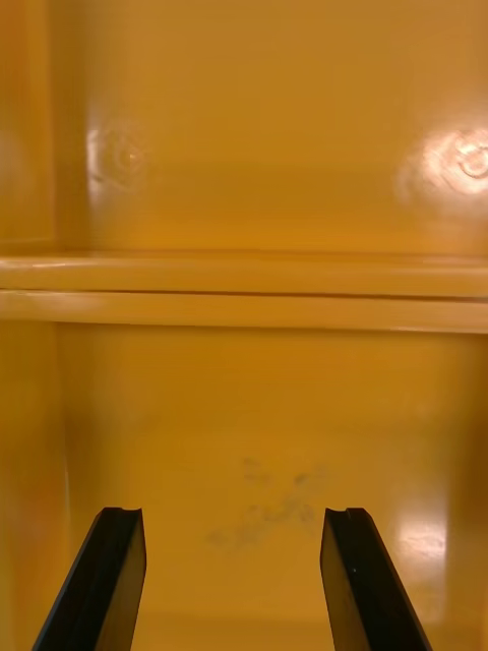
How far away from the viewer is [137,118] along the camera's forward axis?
0.237 meters

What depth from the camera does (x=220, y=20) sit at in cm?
22.6

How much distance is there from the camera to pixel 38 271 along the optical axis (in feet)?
0.620

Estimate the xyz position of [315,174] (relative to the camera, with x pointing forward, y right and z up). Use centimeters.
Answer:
(24.0, 4.8, 9.0)

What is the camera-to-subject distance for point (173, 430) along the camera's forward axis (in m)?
0.270

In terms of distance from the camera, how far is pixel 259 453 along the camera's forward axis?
271 millimetres

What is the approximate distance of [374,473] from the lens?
10.70 inches

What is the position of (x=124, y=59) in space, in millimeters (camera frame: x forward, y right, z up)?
(232, -65, 155)

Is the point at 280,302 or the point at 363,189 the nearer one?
the point at 280,302

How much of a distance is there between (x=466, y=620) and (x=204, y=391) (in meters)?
0.255

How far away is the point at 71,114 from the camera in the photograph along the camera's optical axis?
0.781 feet

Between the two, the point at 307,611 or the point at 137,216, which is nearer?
the point at 137,216

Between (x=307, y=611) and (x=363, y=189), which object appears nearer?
(x=363, y=189)

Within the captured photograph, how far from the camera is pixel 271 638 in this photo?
0.295m

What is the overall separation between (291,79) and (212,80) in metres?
0.046

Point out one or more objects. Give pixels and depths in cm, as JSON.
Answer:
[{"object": "bare yellow bin", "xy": [264, 428], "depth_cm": 26.8}]

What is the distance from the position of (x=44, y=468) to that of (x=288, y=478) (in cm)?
15.8

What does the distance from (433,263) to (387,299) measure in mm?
33
